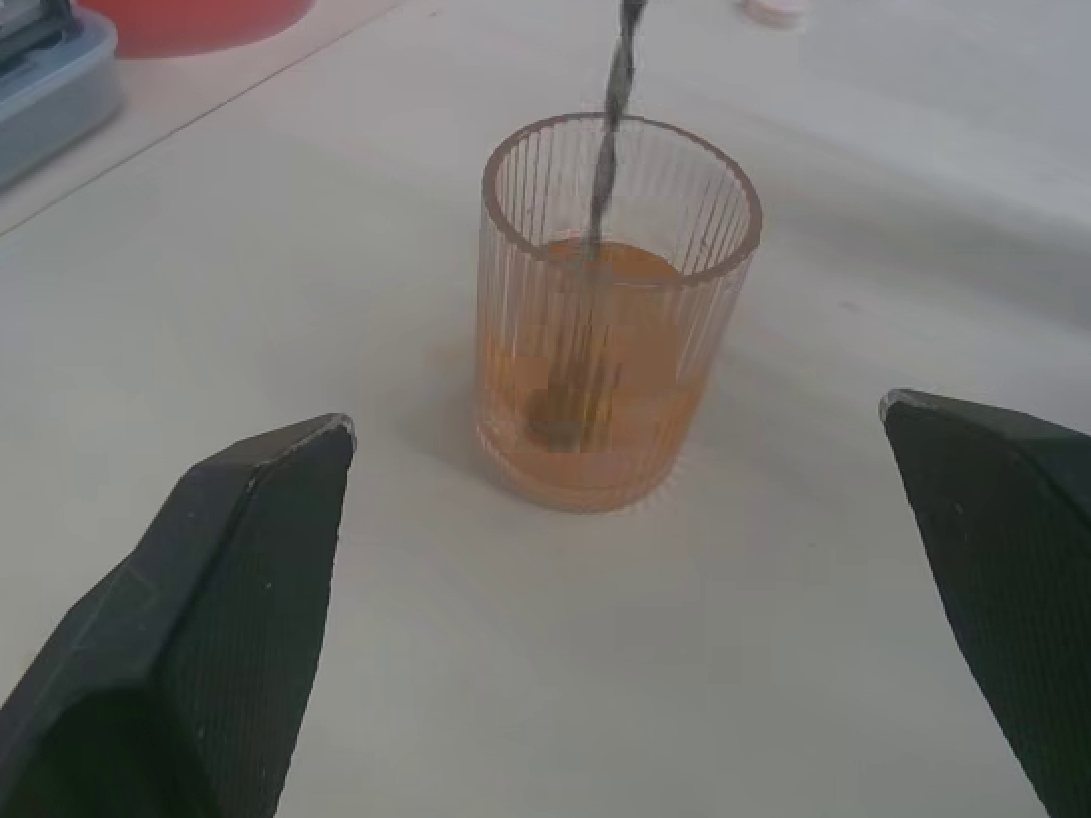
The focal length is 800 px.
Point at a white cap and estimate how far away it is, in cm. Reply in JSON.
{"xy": [781, 7], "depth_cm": 45.9}
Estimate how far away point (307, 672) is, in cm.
8.2
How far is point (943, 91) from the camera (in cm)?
42.7
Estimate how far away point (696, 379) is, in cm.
21.3
